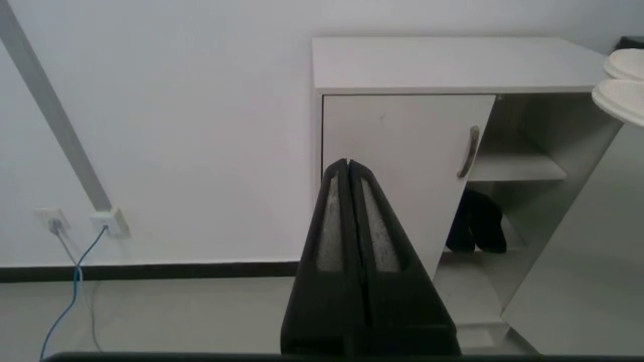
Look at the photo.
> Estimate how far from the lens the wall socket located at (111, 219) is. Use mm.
824 millimeters.
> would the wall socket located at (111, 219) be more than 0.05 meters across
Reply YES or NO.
YES.
